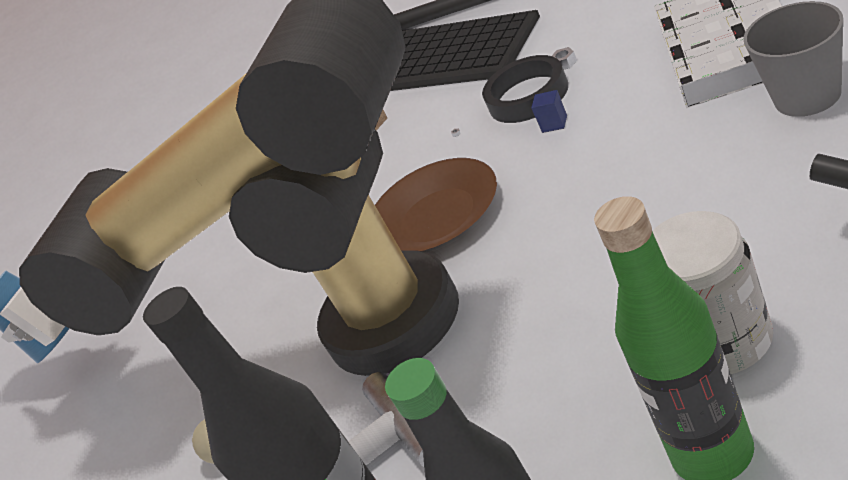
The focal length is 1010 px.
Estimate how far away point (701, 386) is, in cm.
63.7
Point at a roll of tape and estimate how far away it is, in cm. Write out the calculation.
Position in the image: (517, 76)
Endpoints: (488, 107), (563, 70)
Size in pixels = √((563 - 488)² + (107 - 70)²) = 84 px
Real size ≈ 9.4 cm
Depth = focal length × real size / size in pixels = 1010 × 9.4 / 84 = 113.0 cm
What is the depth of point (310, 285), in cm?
107.0
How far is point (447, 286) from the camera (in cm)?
92.5
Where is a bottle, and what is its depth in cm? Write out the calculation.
Position in the image: (673, 351)
Endpoints: (626, 358), (712, 322)
Size in pixels = √((712 - 626)² + (358 - 322)²) = 93 px
Real size ≈ 5.7 cm
Depth = focal length × real size / size in pixels = 1010 × 5.7 / 93 = 61.9 cm
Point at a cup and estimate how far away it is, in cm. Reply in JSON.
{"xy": [805, 70], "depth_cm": 90.2}
